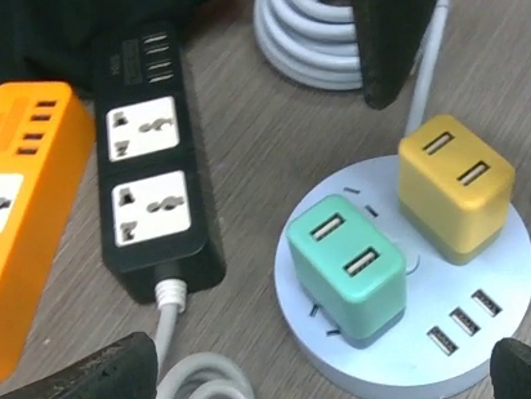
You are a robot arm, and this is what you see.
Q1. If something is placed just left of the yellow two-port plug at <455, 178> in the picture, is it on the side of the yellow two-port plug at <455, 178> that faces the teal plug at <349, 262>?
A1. yes

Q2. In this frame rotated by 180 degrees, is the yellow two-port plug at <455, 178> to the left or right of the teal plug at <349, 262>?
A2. left

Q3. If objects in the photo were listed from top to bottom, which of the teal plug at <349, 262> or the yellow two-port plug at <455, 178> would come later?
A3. the teal plug

